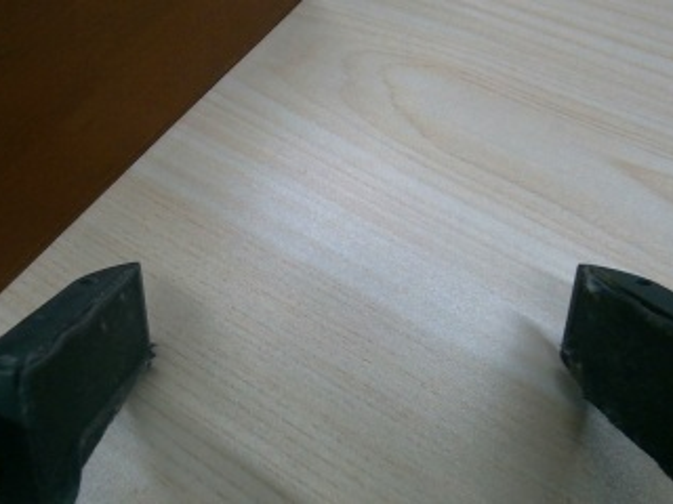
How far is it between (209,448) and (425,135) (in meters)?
0.10

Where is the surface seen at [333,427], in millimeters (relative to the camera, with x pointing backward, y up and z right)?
(-94, -36, -1)

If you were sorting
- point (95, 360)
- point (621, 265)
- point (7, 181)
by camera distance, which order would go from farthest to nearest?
point (621, 265), point (7, 181), point (95, 360)

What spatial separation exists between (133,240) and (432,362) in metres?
0.08

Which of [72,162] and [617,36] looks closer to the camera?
[72,162]

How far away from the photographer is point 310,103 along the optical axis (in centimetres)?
13.5

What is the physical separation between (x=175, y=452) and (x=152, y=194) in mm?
64

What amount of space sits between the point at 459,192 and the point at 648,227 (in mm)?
49

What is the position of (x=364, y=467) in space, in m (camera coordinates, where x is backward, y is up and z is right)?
(-0.091, -0.043, 0.006)

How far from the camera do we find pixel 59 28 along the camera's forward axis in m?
0.08

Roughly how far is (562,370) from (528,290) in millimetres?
19

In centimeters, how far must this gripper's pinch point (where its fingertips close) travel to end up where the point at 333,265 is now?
0.7

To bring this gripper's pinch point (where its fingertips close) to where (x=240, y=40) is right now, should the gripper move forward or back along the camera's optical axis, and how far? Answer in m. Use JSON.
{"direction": "forward", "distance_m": 0.024}

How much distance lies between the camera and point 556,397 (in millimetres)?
99

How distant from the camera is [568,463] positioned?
3.68 inches

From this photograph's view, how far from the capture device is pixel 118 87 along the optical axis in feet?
0.34

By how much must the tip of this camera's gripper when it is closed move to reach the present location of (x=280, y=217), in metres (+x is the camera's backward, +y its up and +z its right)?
(-0.004, 0.017, -0.018)

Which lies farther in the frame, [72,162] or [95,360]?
[72,162]

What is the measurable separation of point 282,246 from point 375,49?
3.04 inches

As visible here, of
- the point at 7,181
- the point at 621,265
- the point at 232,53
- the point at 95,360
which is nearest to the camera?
the point at 95,360

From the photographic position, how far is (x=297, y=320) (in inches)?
4.10

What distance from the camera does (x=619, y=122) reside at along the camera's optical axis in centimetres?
13.8

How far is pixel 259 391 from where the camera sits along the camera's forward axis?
0.10 meters

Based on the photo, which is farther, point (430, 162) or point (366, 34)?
point (366, 34)

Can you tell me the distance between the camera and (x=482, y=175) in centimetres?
12.6

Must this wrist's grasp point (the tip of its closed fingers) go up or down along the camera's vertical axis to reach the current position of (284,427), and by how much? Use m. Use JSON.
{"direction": "down", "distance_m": 0.028}

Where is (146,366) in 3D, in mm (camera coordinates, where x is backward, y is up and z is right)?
(-94, -24, -40)
